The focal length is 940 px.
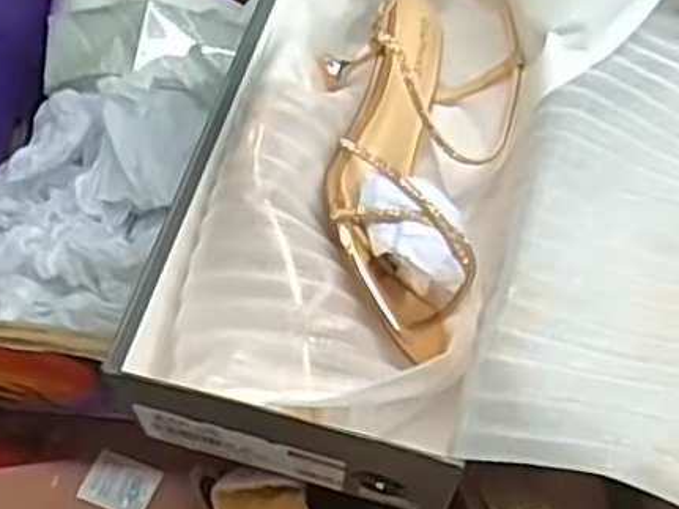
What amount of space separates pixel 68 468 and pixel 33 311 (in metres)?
0.15

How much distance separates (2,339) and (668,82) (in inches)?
14.49

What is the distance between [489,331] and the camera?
399mm

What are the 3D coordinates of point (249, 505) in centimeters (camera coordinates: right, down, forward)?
(-5.6, 15.7, 57.9)

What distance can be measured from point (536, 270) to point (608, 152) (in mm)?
71

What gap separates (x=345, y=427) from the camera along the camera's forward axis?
450 mm

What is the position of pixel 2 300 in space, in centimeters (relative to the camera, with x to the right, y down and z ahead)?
(-18.3, 2.6, 51.4)

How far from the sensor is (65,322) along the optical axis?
20.43 inches

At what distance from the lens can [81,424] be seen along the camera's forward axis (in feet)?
1.99

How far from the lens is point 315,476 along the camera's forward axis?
0.43 meters

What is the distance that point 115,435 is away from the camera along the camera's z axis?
0.61 meters

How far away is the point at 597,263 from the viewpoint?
16.21 inches

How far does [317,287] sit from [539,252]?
0.334ft

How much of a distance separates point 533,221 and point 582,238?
0.075 feet

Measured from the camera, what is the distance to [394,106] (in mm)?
481

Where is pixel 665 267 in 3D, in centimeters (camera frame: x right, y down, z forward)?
(14.4, 0.6, 40.9)

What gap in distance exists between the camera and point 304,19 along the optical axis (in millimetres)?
523
